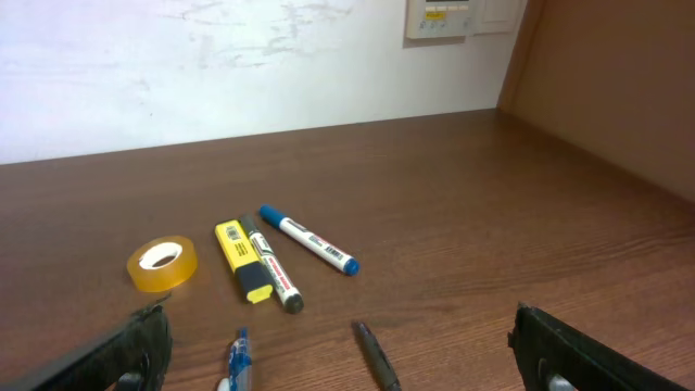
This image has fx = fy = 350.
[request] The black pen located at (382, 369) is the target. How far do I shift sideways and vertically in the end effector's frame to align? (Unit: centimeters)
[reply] Go 2.6 centimeters to the right and 14.1 centimeters down.
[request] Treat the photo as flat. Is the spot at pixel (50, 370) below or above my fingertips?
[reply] The spot at pixel (50, 370) appears below the fingertips in the photo.
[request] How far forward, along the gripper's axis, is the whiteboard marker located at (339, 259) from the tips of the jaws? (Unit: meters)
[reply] 0.200 meters more.
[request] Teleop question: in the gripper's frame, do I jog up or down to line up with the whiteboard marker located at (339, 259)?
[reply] It's down in the gripper's frame.
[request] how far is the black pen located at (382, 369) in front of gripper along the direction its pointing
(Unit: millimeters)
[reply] 99 millimeters from the fingertips.
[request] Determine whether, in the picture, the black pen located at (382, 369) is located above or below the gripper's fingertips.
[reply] The black pen located at (382, 369) appears below the gripper's fingertips in the picture.
